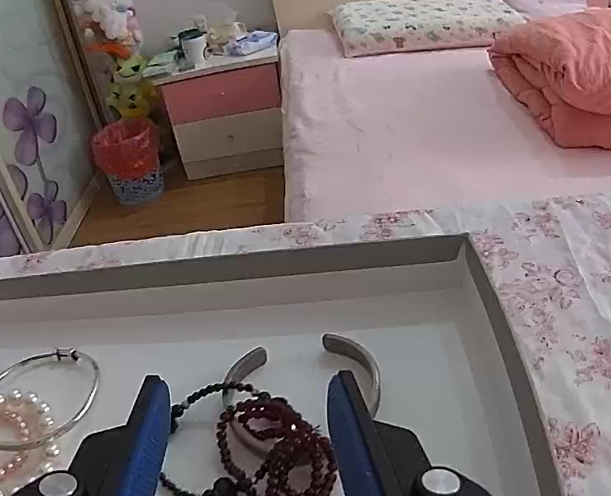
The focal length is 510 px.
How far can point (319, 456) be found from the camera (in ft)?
0.58

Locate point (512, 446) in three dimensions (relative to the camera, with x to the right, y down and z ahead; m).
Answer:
(0.080, 0.074, 0.170)

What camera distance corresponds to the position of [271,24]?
76.77 inches

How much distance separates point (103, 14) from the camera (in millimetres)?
1695

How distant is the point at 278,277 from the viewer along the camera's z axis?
253 mm

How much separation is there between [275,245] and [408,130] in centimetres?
87.0

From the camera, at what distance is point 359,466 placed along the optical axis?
86mm

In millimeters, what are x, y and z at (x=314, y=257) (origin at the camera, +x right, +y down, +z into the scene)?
(5, 5, 249)

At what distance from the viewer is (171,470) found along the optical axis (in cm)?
18.7

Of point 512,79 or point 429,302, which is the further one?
point 512,79

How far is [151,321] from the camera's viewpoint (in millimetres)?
259

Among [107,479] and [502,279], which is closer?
[107,479]

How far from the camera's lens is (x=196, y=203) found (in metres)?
1.84

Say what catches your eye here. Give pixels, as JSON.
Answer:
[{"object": "open silver cuff", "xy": [356, 358]}, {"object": "black bead bracelet", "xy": [190, 485]}, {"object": "dark red bead strand", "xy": [280, 465]}]

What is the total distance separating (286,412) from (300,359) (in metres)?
0.04

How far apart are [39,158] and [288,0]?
1.12 m

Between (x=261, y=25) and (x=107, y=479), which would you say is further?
(x=261, y=25)

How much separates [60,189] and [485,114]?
1486 mm
